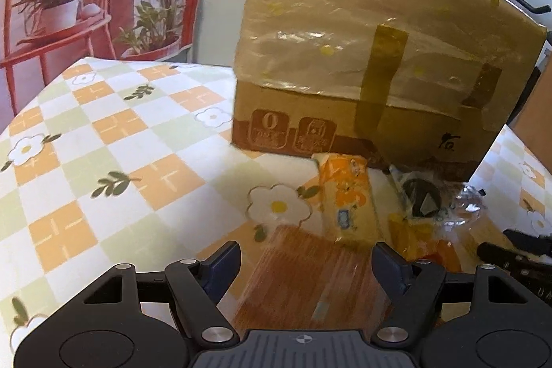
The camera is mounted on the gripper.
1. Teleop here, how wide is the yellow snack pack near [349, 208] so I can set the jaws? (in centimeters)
About 4.0cm across.
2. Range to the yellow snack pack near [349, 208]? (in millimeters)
Estimated at 231mm.
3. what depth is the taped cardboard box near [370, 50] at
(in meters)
Depth: 0.222m.
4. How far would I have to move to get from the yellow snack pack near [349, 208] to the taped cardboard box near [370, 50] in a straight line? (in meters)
About 0.129m.
